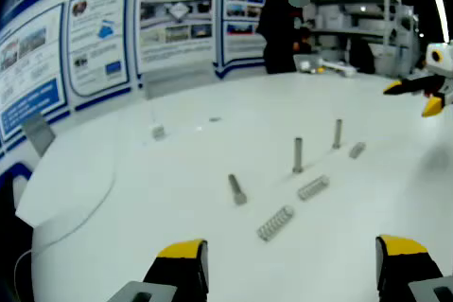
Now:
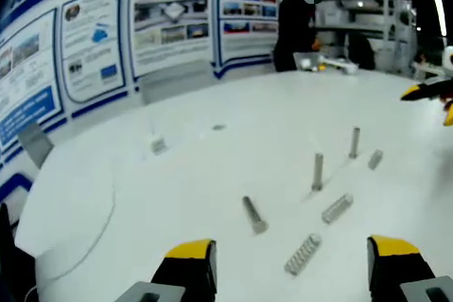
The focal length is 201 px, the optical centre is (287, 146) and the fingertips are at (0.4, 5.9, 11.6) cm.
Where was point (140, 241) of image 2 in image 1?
[135, 214]
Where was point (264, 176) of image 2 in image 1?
[250, 159]
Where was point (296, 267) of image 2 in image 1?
[268, 233]
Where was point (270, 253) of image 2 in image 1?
[247, 221]
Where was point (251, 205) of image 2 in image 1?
[236, 181]
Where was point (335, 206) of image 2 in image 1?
[311, 186]
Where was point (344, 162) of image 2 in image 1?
[327, 151]
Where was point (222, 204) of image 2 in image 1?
[210, 181]
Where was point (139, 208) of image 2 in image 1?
[136, 185]
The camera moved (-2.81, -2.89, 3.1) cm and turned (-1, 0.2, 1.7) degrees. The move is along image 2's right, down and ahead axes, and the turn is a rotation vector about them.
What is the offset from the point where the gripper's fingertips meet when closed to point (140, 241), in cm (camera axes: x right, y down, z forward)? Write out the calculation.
Match in image 1: (135, 214)
Lens distortion: too large to triangulate
Estimated depth: about 18.9 cm
Right of the camera: about -19.4 cm
Down from the camera: about 12.5 cm
Offset = (right, down, depth) - fingertips = (-19.4, 12.5, 18.9) - (0.4, 5.9, 11.6) = (-19.8, 6.6, 7.3) cm
Between the fingers? no
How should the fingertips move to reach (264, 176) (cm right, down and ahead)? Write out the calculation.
Match in image 1: (250, 159)
Lens distortion: small
With the camera's turn undone = (250, 159) rotated by (1, -0.2, -1.7) degrees = (250, 157)
Shift in y = 157 - 176 = -19 px
Pixels from centre = 157 - 146 = 11 px
Depth = (focal length * move down - pixels from centre * move ahead) / shift = (201 * (-2.89) - 11 * 3.1) / (-19) = (-580.89 - 34.1) / (-19) = -614.99 / (-19) = 32.4 cm
Right of the camera = (x - centre x) * depth / focal length = (264 - 287) * 32.4 / 201 = -3.7 cm
Down from the camera = (y - centre y) * depth / focal length = (176 - 146) * 32.4 / 201 = 4.8 cm
Offset = (right, down, depth) - fingertips = (-3.7, 4.8, 32.4) - (0.4, 5.9, 11.6) = (-4.1, -1.1, 20.8) cm
Between the fingers? no
